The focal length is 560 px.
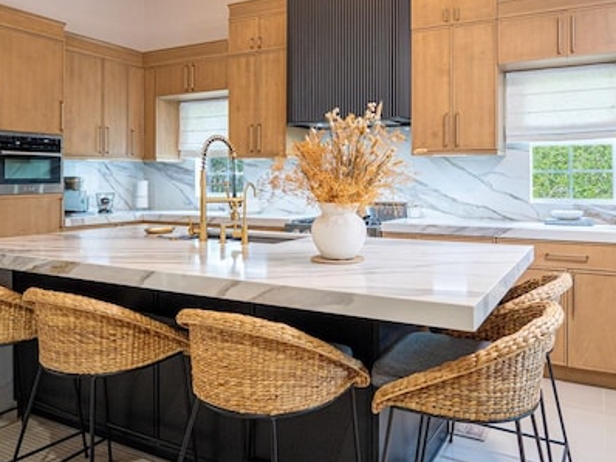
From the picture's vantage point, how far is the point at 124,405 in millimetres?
2591

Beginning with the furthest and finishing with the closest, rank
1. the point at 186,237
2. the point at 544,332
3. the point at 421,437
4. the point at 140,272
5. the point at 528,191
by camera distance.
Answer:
1. the point at 528,191
2. the point at 186,237
3. the point at 421,437
4. the point at 140,272
5. the point at 544,332

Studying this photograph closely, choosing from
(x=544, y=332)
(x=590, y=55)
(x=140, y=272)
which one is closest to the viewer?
(x=544, y=332)

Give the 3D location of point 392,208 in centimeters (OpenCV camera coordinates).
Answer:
(64, -18, 423)

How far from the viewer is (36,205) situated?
417 cm

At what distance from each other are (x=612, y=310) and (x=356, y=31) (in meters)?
2.53

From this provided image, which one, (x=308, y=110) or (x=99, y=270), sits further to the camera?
(x=308, y=110)

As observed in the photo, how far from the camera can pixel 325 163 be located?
198cm

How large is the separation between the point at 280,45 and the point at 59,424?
10.3ft

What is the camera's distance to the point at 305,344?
5.10 ft

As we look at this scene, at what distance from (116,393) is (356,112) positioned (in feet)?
8.34

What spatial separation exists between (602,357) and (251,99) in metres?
3.15

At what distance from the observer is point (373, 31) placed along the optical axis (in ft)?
13.3

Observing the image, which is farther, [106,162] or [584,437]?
[106,162]

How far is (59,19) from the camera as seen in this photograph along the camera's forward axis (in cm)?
484

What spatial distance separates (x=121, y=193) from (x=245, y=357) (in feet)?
14.6

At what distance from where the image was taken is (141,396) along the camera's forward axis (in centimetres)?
253

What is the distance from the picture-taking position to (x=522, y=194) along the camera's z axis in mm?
4072

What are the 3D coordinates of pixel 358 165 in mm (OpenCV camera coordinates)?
(178, -236, 1971)

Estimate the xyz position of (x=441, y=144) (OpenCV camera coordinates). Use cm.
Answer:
(94, -61, 390)

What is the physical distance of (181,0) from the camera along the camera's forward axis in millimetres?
5493

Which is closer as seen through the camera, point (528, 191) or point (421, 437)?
point (421, 437)

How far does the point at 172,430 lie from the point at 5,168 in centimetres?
253
